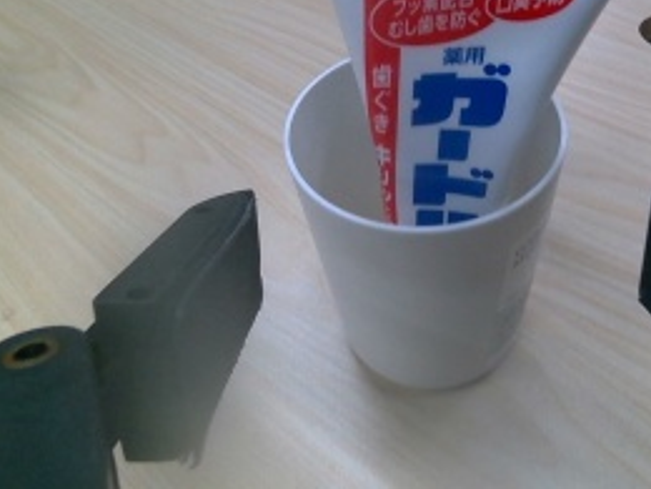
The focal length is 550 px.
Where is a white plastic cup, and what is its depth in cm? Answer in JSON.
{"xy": [426, 252], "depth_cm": 12.6}
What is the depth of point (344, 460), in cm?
18.1
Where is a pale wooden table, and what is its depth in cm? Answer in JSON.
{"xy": [63, 114], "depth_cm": 32.3}
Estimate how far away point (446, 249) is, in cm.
12.6
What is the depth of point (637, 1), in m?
0.38
